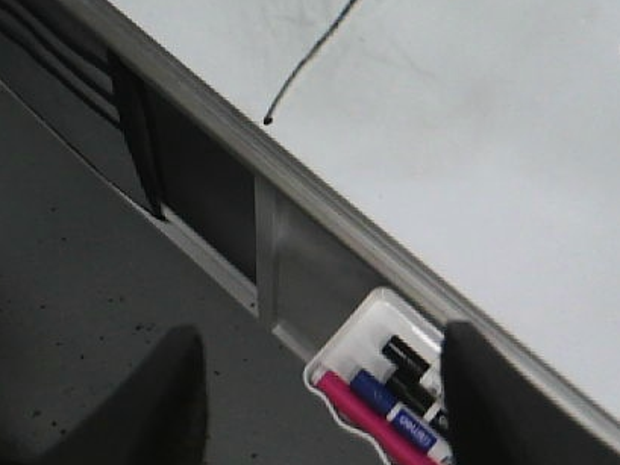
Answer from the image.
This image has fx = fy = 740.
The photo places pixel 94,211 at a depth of 49.4 inches.
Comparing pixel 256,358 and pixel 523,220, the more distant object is pixel 256,358.
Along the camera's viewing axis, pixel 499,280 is 12.9 inches out.
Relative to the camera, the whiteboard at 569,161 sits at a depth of 11.7 inches.
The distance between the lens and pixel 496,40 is 11.8 inches.
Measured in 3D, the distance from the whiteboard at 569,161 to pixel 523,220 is 1.3 inches.
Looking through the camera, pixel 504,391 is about 3.6 inches away.
